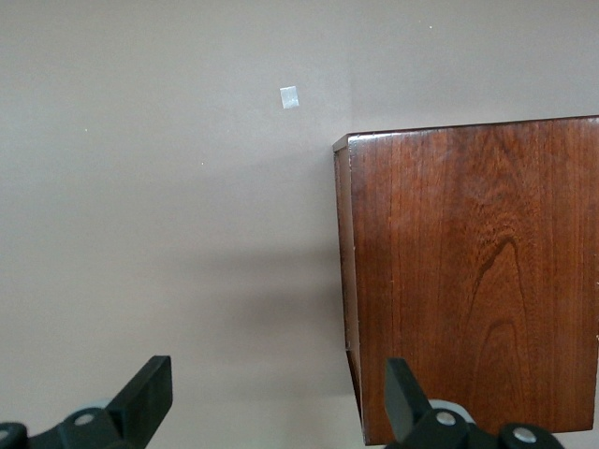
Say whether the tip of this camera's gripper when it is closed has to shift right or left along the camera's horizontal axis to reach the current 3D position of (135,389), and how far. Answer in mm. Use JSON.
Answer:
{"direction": "left", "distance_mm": 46}

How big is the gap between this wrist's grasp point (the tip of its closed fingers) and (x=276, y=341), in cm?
46.1

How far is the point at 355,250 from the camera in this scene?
1.206ft

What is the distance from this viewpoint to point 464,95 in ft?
1.776

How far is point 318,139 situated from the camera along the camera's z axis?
551 millimetres

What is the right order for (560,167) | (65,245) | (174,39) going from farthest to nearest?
(65,245), (174,39), (560,167)

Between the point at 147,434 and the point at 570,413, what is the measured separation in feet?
1.524

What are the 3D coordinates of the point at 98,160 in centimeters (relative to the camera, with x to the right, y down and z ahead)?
(-31.4, -10.5, 55.5)

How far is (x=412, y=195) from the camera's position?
35.7 cm

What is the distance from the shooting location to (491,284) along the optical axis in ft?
1.225

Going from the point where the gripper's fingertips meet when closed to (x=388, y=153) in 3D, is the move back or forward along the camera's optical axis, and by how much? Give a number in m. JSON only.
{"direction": "forward", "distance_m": 0.187}

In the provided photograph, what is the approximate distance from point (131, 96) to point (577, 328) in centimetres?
64.6

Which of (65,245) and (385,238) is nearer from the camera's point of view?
(385,238)

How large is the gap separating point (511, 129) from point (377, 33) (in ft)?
0.905

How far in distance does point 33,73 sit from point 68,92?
0.056 m

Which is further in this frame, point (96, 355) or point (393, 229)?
point (96, 355)

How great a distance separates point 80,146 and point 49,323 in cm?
30.0

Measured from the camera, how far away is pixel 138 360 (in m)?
0.611

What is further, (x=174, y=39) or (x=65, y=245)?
(x=65, y=245)

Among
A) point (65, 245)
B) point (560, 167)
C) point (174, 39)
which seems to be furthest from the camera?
point (65, 245)

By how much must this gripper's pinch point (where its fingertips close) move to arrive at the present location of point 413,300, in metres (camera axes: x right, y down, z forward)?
(0.125, 0.013, 0.211)

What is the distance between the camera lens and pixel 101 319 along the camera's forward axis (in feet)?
1.965

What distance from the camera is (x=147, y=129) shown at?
547mm

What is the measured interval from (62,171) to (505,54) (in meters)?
0.695

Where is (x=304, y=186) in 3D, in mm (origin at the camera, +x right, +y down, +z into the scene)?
(3, -65, 563)

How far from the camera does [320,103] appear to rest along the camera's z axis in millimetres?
542

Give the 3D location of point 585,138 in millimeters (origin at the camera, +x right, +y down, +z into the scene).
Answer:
(275, -87, 349)
